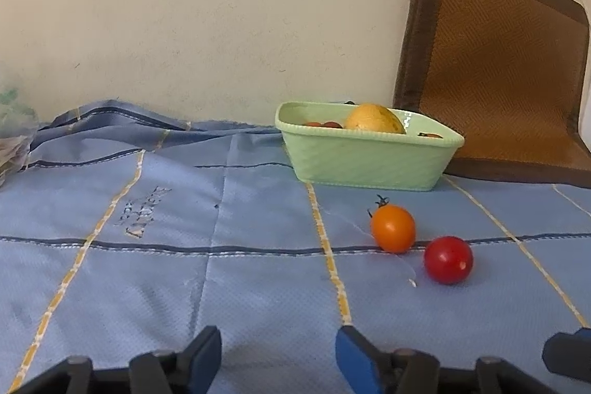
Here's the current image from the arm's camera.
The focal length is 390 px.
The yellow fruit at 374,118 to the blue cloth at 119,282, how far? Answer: 25.9 cm.
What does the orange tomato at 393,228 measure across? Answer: 3.3 cm.
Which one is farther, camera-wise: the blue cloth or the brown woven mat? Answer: The brown woven mat.
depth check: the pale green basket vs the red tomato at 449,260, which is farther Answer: The pale green basket.
